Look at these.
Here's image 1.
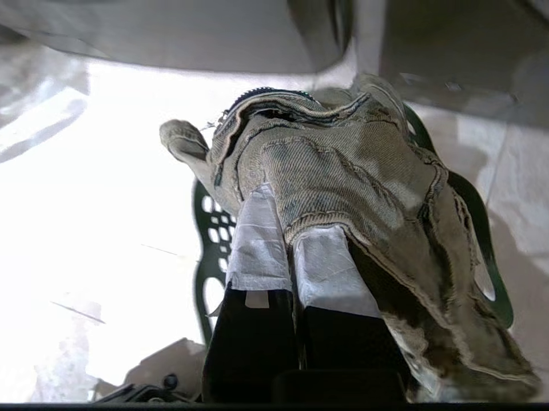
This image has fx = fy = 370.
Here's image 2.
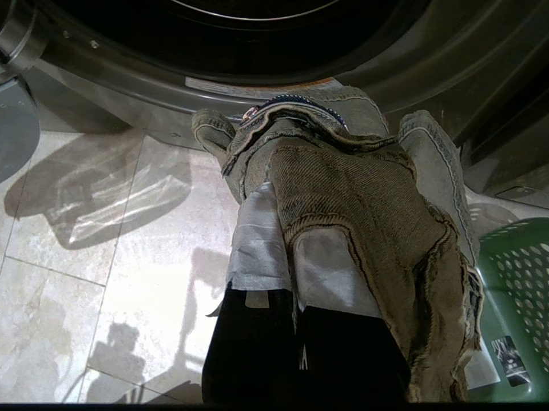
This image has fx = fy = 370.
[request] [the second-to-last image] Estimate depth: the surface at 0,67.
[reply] About 879 millimetres.
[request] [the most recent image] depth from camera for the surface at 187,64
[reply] About 486 millimetres.
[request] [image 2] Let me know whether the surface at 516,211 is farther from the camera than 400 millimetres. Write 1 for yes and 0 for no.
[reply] 1
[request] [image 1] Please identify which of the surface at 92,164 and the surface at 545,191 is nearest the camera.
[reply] The surface at 545,191.
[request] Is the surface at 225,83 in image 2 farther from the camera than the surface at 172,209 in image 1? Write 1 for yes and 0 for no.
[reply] 0
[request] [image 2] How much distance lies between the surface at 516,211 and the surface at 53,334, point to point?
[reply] About 1106 millimetres.
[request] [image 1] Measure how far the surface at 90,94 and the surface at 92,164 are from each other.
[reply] About 163 millimetres.
